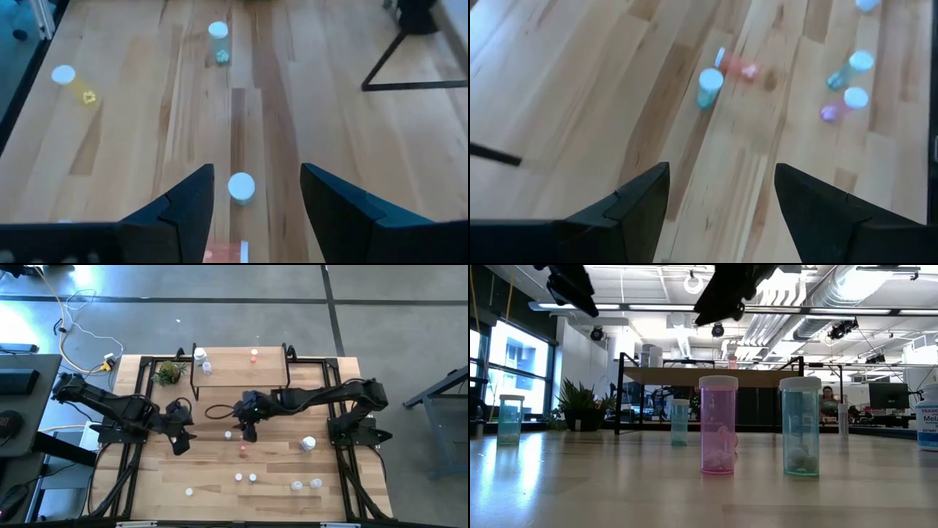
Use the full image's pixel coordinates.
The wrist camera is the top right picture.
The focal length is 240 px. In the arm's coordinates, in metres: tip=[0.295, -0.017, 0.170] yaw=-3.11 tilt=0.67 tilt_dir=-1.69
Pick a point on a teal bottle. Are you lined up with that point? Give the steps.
Teal bottle: at (707, 86)
Spot straight below the gripper: (696, 197)
Gap right in the image ≈ 0.007 m
Gap up in the image ≈ 0.115 m
Image right, in the arm's axes = (cos(yaw), sin(yaw)) = (cos(-3.11), sin(-3.11)) = (-1.000, -0.032)
Image up, in the arm's axes = (-sin(yaw), cos(yaw)) = (0.032, -1.000)
Move = gap right × image right + gap up × image up = 0.007 × (-1.000, -0.032) + 0.115 × (0.032, -1.000) = (-0.003, -0.115) m
Target = tip + move = (0.295, -0.017) + (-0.003, -0.115) = (0.292, -0.132) m
Length of the move = √((-0.003)² + (-0.115)²) = 0.115 m
Lined up (within 0.02 m)? 0.115 ≥ 0.02, so no
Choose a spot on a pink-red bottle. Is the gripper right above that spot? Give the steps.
Pink-red bottle: at (740, 65)
Spot straight below the gripper: (696, 197)
Gap right in the image ≈ 0.061 m
Gap up in the image ≈ 0.184 m
Image right, in the arm's axes = (cos(yaw), sin(yaw)) = (cos(-3.11), sin(-3.11)) = (-1.000, -0.032)
Image up, in the arm's axes = (-sin(yaw), cos(yaw)) = (0.032, -1.000)
Move = gap right × image right + gap up × image up = 0.061 × (-1.000, -0.032) + 0.184 × (0.032, -1.000) = (-0.055, -0.186) m
Target = tip + move = (0.295, -0.017) + (-0.055, -0.186) = (0.240, -0.203) m
Length of the move = √((-0.055)² + (-0.186)²) = 0.194 m
Lined up (within 0.02 m)? 0.194 ≥ 0.02, so no
